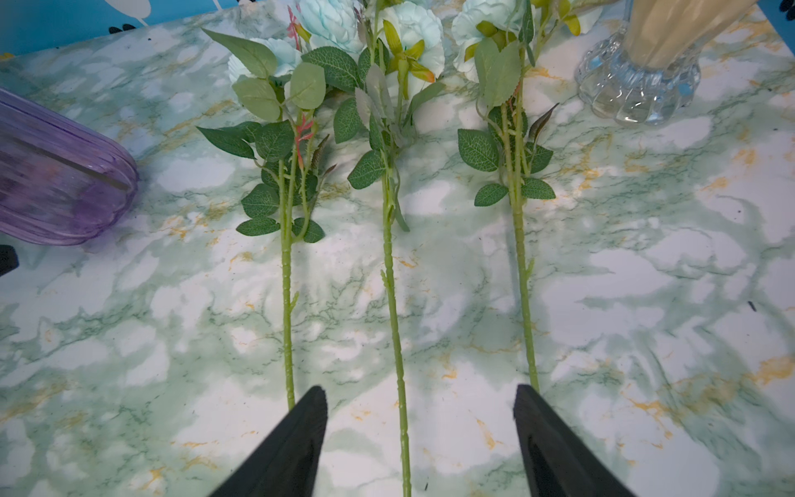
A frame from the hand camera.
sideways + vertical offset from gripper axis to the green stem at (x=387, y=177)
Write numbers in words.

left by twenty millimetres, up by thirty-seven millimetres

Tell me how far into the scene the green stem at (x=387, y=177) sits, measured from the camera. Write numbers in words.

two hundred seven millimetres

